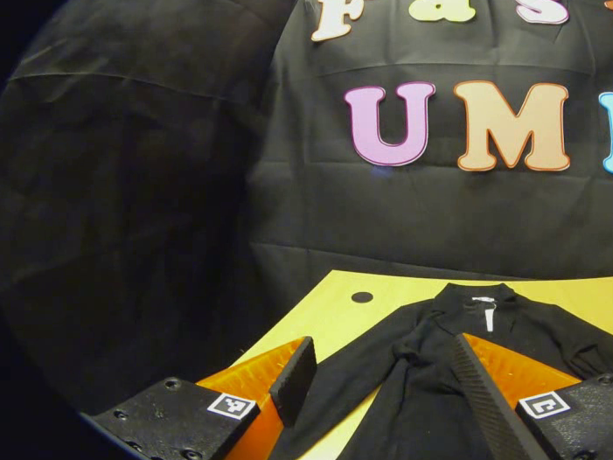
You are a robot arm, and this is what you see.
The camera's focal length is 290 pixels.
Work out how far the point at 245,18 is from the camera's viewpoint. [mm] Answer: 682
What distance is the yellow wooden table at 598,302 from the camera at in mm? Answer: 323
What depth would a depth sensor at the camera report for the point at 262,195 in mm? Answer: 1017
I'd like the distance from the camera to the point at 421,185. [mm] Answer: 757
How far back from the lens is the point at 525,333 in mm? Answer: 358
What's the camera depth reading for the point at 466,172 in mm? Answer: 664
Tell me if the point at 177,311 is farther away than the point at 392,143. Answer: no
